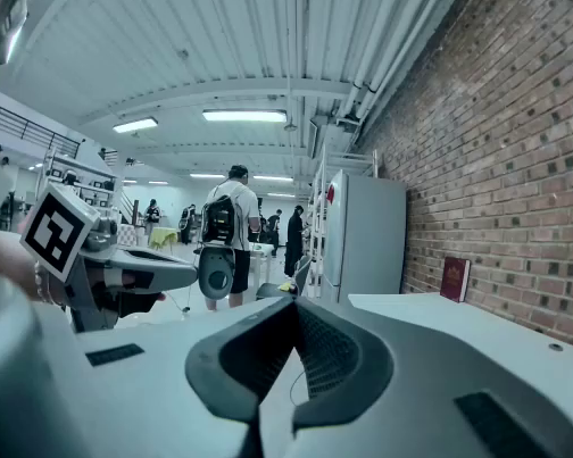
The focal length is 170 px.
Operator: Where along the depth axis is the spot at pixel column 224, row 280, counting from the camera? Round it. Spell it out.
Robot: Five feet
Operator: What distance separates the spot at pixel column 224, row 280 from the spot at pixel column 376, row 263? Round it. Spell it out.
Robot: Four feet
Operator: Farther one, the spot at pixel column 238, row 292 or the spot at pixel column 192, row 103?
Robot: The spot at pixel column 192, row 103
